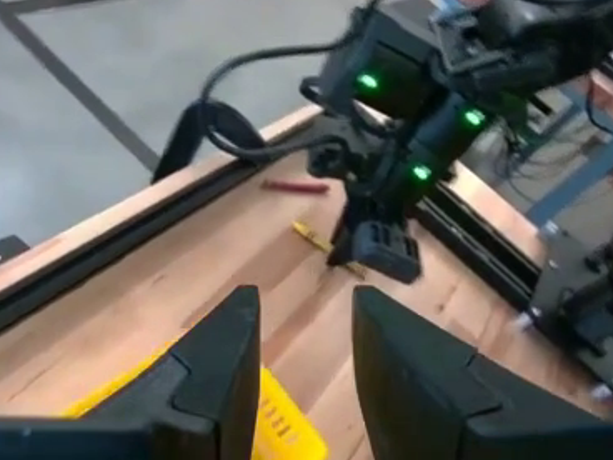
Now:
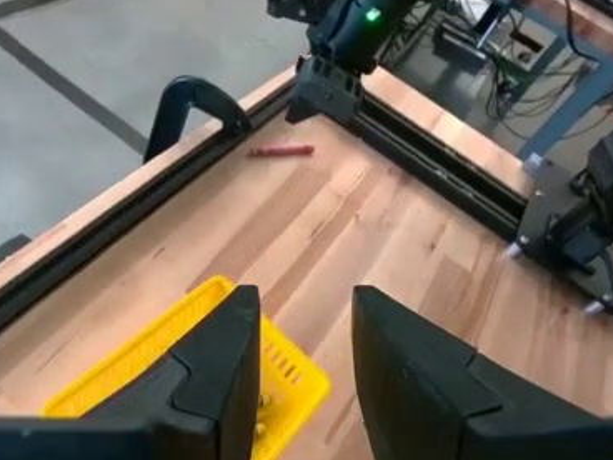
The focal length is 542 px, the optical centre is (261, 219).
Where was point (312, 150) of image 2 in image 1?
[326, 189]
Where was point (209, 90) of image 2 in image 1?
[230, 116]
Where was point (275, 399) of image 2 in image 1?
[268, 457]
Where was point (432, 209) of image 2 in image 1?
[444, 268]
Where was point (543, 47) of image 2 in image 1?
[555, 111]
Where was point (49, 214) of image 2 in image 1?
[45, 217]
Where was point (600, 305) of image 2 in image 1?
[608, 391]
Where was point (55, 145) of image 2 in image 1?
[60, 147]
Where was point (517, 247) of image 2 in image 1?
[528, 318]
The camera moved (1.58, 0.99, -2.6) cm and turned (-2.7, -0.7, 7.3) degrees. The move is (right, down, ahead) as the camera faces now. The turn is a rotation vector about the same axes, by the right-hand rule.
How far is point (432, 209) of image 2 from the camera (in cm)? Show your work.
Match in image 1: (444, 268)
Lens distortion: small
With the camera's turn undone = (444, 268) rotated by (2.7, 0.7, -7.3) degrees = (454, 218)
Parallax in x = 454 − 432 = 22 px
Pixels from centre = 454 − 261 = 193 px
Depth = (focal length × move right − pixels from centre × move ahead) / parallax = (542 × 1.58 − 193 × (-2.6)) / 22 = (856.36 − (-501.8)) / 22 = 1358.16 / 22 = 61.7 cm
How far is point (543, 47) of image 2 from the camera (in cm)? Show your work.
Match in image 1: (555, 111)
Lens distortion: small
With the camera's turn undone = (555, 111) rotated by (2.7, 0.7, -7.3) degrees = (549, 46)
Parallax in x = 549 − 543 = 6 px, too small to triangulate
Estimated depth ≈ 279.4 cm
